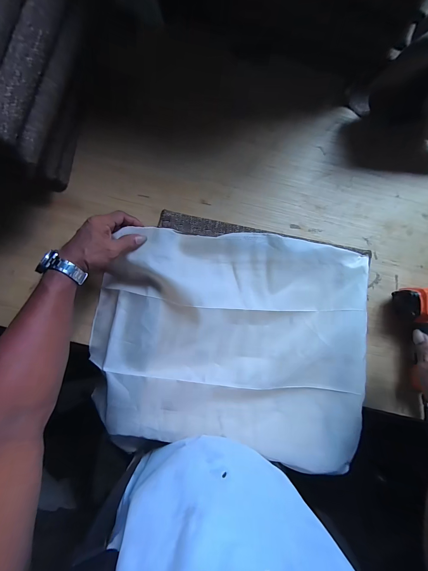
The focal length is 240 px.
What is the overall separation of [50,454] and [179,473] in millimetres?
1144

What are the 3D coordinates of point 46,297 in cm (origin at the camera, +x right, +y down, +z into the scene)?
(-23.0, 1.6, 33.2)

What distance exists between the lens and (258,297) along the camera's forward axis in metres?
0.442

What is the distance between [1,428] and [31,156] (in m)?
0.358

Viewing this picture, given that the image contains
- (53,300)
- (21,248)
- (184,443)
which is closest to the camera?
(53,300)

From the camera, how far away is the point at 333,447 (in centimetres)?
43.3

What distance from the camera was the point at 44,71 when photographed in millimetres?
338

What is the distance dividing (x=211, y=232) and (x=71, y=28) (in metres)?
0.368

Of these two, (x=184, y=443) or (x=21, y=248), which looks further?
(x=21, y=248)

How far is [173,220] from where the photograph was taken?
45.0 centimetres

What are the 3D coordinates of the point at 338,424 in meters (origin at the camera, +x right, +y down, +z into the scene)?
(0.224, 0.249, 0.435)

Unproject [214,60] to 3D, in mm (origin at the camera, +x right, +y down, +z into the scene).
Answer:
(1, -441, 474)

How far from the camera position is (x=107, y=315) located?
0.464 m

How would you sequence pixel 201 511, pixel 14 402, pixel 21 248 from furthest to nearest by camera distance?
pixel 21 248 → pixel 14 402 → pixel 201 511

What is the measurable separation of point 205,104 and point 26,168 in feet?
1.188

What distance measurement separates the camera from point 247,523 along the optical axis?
247 millimetres

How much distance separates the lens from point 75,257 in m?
0.357

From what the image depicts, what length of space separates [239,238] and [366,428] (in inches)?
21.75

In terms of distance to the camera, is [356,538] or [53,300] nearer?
[53,300]

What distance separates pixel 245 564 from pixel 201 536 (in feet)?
0.136

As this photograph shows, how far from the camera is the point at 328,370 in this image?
432mm

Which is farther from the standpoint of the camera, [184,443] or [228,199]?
[228,199]

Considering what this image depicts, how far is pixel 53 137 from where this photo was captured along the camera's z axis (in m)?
0.400
